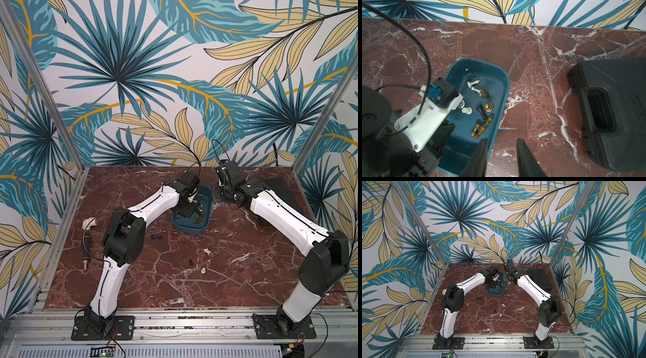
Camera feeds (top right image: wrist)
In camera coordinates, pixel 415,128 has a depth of 141 mm.
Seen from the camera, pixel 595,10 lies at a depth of 320 mm.
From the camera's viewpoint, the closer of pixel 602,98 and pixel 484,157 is pixel 484,157.
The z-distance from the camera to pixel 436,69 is 338 mm.
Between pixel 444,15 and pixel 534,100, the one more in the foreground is pixel 534,100.
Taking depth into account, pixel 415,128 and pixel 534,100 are 272 mm apart.
